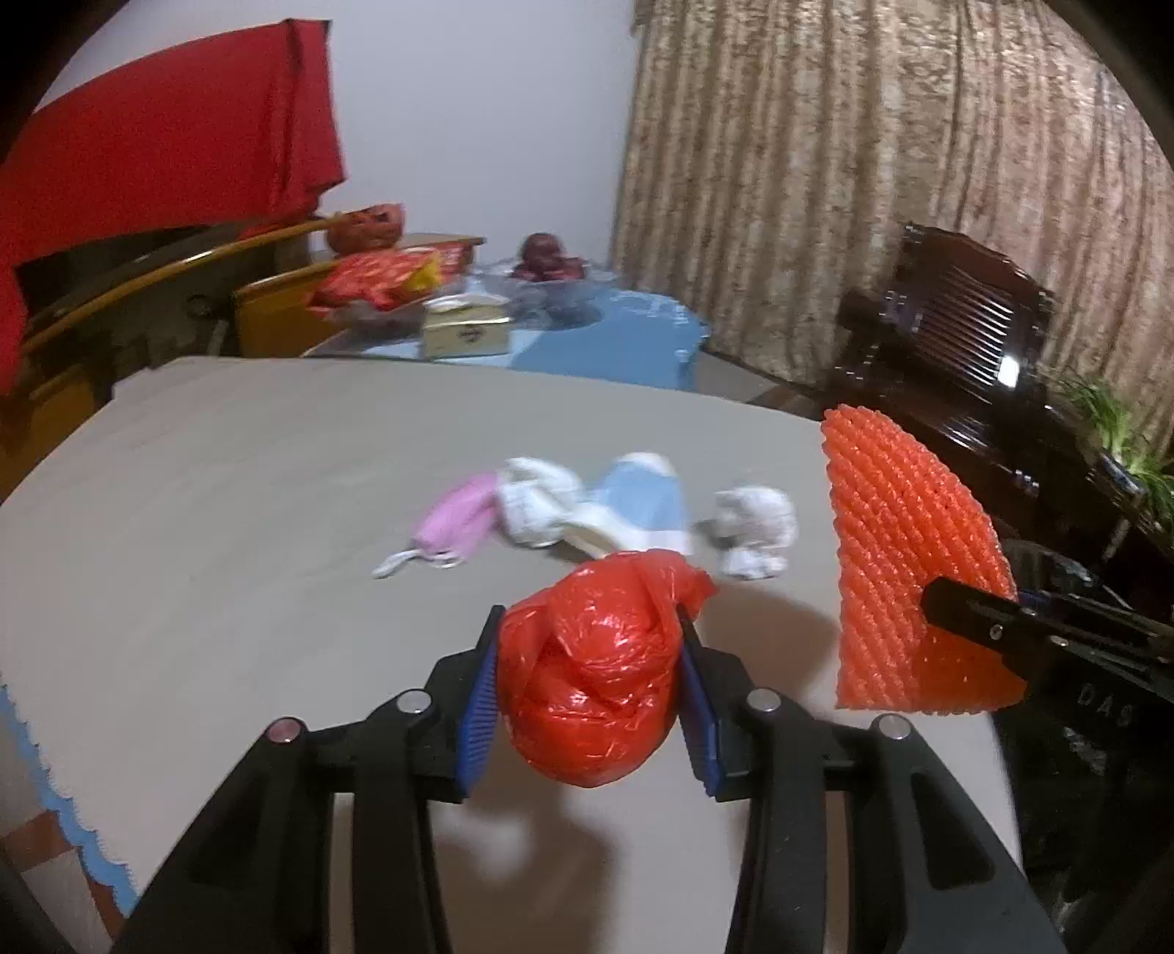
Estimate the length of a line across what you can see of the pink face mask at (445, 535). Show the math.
Actual span ≈ 4.0 cm
Edges: (425, 517), (469, 557)
Span in the image = √((469 - 425)² + (557 - 517)²) = 59 px
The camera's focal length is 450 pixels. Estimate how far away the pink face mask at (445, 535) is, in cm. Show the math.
Depth = focal length × actual span / span in the image = 450 × 4.0 / 59 = 30.5 cm
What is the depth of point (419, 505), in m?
0.33
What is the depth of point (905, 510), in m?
0.15
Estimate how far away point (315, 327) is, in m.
1.01
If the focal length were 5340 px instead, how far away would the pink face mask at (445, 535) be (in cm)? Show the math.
Depth = focal length × actual span / span in the image = 5340 × 4.0 / 59 = 362.0 cm
